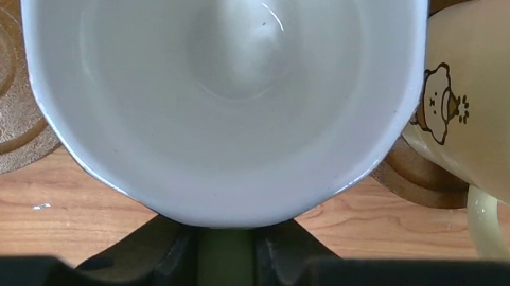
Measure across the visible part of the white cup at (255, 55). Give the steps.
True size ≈ 8.2 cm
Opposite edges: (27, 55), (423, 55)
Size in the image = 423 - 27 = 396 px
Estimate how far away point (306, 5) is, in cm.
11.0
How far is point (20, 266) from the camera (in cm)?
3.3
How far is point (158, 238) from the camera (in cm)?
8.9
